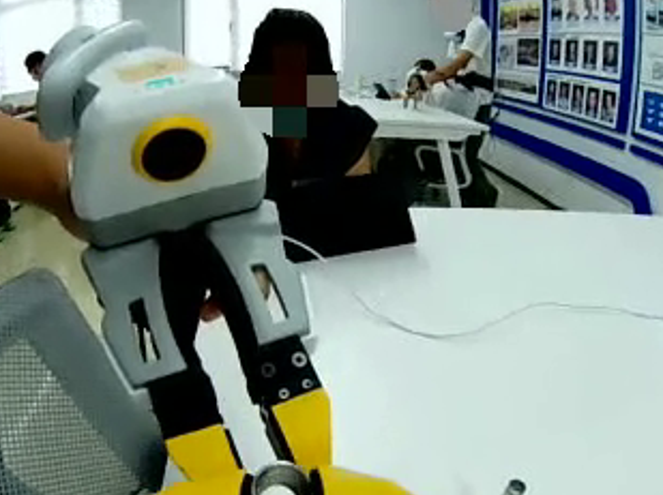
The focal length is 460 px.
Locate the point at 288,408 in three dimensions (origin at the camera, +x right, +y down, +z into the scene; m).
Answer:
(-0.014, 0.056, 0.149)

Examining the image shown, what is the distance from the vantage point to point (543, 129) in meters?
3.492

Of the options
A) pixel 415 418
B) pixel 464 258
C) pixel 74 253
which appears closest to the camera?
pixel 415 418

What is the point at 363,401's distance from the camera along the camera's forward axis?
366 mm

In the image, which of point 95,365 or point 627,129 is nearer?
point 95,365

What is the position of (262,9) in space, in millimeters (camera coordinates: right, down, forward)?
(-639, -2407, 4064)

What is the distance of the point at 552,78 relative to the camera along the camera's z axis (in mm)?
3237

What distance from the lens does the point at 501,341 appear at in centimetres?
45.1

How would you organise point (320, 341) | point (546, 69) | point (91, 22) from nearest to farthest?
point (320, 341) → point (546, 69) → point (91, 22)

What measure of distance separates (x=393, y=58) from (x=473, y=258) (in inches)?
167.10

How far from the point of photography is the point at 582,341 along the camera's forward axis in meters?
0.450

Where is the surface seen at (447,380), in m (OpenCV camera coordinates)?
(0.108, 0.121, 0.394)

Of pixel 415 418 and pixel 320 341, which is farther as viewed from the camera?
pixel 320 341

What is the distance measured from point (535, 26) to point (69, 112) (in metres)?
4.174

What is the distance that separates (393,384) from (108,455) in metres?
0.246

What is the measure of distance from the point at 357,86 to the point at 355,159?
344.3 centimetres

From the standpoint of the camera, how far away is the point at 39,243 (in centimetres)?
250.0

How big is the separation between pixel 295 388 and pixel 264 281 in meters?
0.046

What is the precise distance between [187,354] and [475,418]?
0.277 metres

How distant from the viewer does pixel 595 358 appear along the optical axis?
41.8cm

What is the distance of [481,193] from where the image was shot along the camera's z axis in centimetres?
267.7

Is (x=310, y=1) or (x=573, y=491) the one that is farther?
(x=310, y=1)

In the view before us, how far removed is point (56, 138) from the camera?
0.146 m
